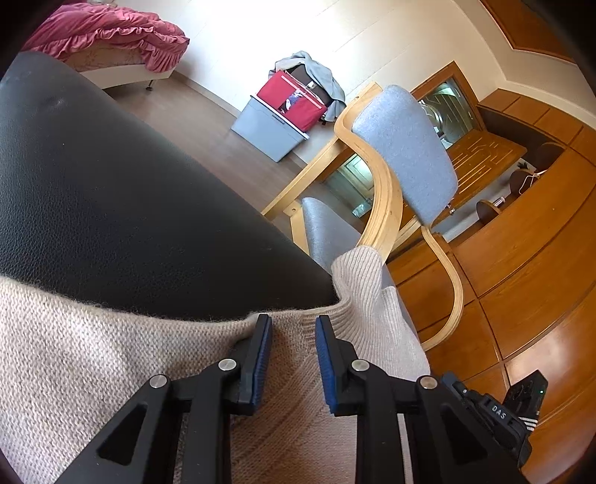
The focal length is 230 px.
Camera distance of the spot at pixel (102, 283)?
8.0 cm.

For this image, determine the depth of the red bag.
157.6 cm.

